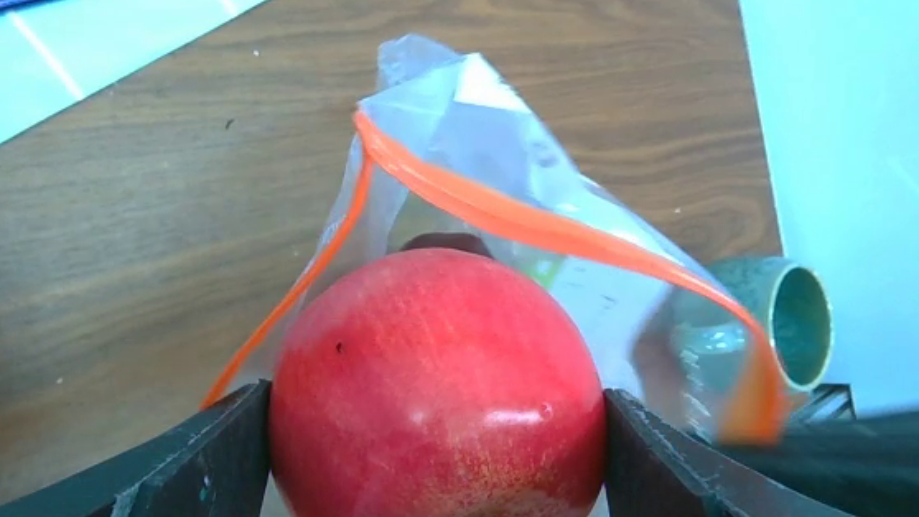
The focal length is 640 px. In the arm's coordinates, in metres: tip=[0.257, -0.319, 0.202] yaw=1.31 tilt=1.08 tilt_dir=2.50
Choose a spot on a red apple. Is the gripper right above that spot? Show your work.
Red apple: at (440, 432)
Where the gripper would land: (436, 404)
Error right in the picture ≈ -0.022 m
Error up in the picture ≈ -0.003 m
Picture right, in the arm's axes = (cos(yaw), sin(yaw)) = (cos(1.31), sin(1.31)) = (0.258, 0.966)
Picture up, in the arm's axes = (-sin(yaw), cos(yaw)) = (-0.966, 0.258)
Move = error right × picture right + error up × picture up = -0.022 × (0.258, 0.966) + (-0.003) × (-0.966, 0.258) = (-0.003, -0.022) m
Target = tip + move = (0.257, -0.319) + (-0.003, -0.022) = (0.254, -0.341) m
Length of the move = √((-0.003)² + (-0.022)²) = 0.022 m
Lined up (within 0.02 m)? 0.022 ≥ 0.02, so no
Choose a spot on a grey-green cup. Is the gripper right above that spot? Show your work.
Grey-green cup: at (796, 288)
Where the gripper would land: (436, 404)
Error right in the picture ≈ 0.393 m
Error up in the picture ≈ 0.072 m
Picture right, in the arm's axes = (cos(yaw), sin(yaw)) = (cos(1.31), sin(1.31)) = (0.258, 0.966)
Picture up, in the arm's axes = (-sin(yaw), cos(yaw)) = (-0.966, 0.258)
Move = error right × picture right + error up × picture up = 0.393 × (0.258, 0.966) + 0.072 × (-0.966, 0.258) = (0.032, 0.398) m
Target = tip + move = (0.257, -0.319) + (0.032, 0.398) = (0.289, 0.079) m
Length of the move = √(0.032² + 0.398²) = 0.399 m
Lined up (within 0.02 m)? 0.399 ≥ 0.02, so no
